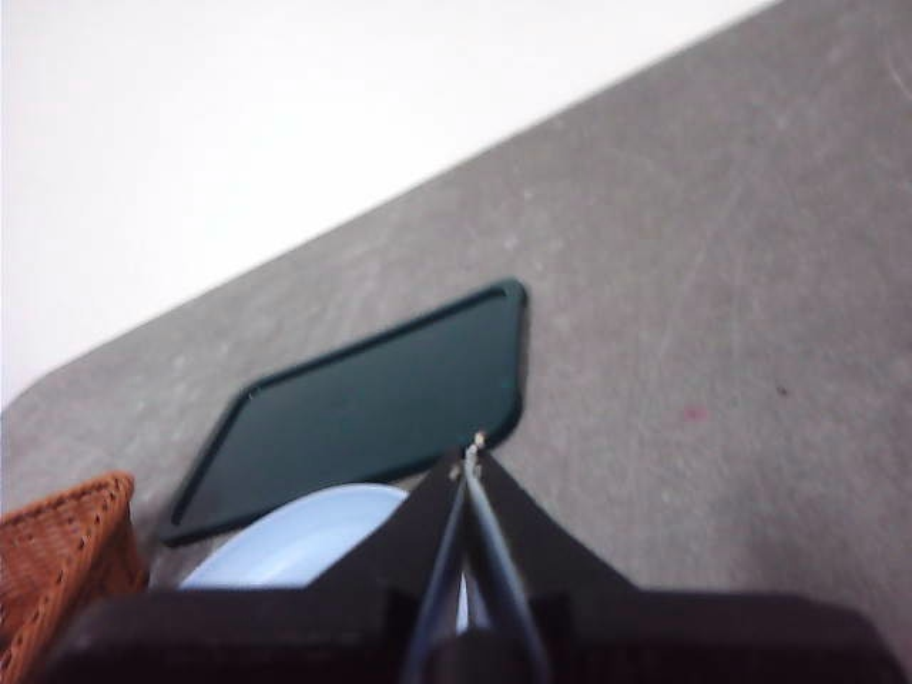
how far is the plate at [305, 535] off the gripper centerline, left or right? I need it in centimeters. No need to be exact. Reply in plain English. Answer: Around 9 centimeters to the left.
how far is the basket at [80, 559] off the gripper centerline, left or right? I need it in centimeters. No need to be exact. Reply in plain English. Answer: Around 21 centimeters to the left.
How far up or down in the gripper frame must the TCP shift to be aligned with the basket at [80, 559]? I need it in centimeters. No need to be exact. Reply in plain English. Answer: That's 16 centimeters down, gripper frame.
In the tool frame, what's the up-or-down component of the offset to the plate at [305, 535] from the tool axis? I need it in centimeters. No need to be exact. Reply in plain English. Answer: It's 15 centimeters down.
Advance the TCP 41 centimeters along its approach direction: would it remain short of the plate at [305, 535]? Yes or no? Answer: No.
